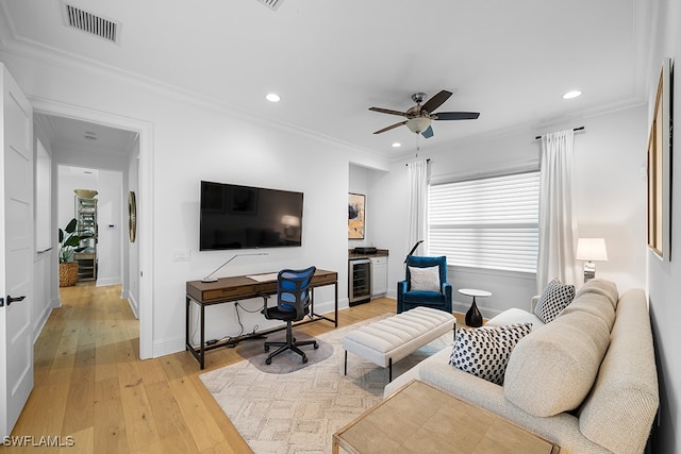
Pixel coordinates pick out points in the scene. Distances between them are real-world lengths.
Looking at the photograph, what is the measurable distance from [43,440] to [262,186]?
2.88 m

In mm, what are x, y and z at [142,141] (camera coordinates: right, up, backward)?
(-1986, 852, -2932)

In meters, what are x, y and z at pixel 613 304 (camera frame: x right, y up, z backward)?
(2.06, -0.59, -2.21)

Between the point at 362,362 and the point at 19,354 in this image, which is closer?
the point at 19,354

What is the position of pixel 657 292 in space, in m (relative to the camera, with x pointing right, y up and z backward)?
(1.92, -0.40, -1.78)

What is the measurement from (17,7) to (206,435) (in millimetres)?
3101

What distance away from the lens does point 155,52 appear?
8.02ft

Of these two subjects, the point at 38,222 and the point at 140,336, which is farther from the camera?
the point at 38,222

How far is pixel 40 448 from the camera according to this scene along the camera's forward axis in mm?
1767

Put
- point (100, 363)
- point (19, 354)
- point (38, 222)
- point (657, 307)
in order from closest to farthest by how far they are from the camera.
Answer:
point (657, 307) → point (19, 354) → point (100, 363) → point (38, 222)

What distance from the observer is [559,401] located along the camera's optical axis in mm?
1068

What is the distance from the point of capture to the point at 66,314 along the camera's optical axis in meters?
4.39

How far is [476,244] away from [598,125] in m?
2.07

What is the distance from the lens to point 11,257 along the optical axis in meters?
1.87

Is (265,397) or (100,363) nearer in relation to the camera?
(265,397)

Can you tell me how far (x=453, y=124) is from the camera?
13.3ft

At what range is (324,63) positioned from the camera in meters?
2.59

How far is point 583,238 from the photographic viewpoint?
3.37 metres

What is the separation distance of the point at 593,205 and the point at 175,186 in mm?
4771

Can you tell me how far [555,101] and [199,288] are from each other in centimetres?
433

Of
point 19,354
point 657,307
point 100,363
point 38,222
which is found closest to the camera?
point 657,307

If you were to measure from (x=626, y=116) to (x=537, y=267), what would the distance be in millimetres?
1954

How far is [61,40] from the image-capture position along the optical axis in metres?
2.29
